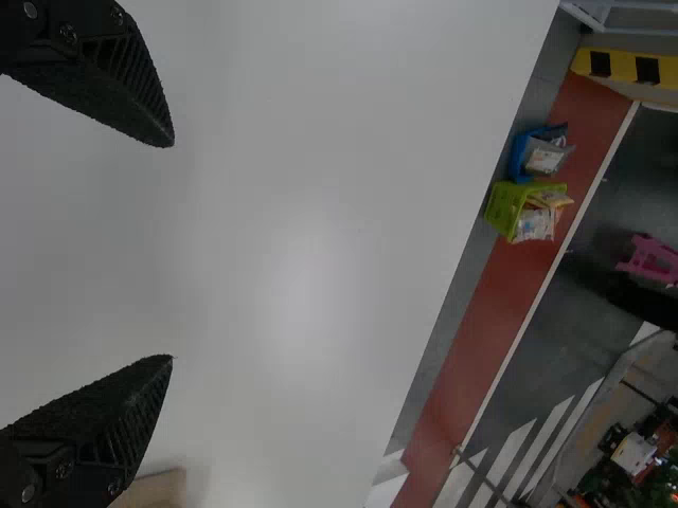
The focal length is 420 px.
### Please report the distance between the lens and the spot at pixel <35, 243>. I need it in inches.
9.6 in.

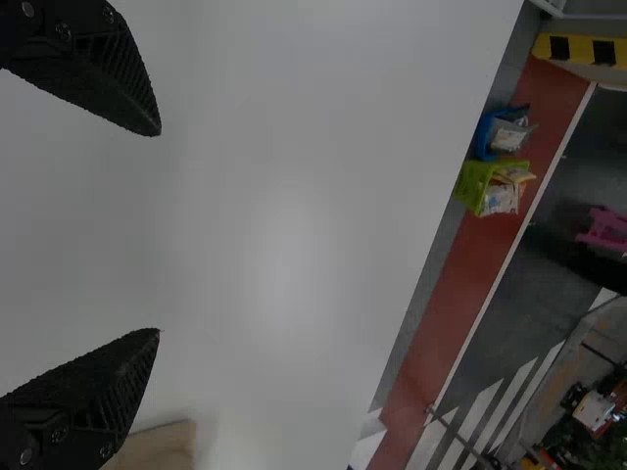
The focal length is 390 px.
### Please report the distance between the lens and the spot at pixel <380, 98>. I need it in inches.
14.0 in.

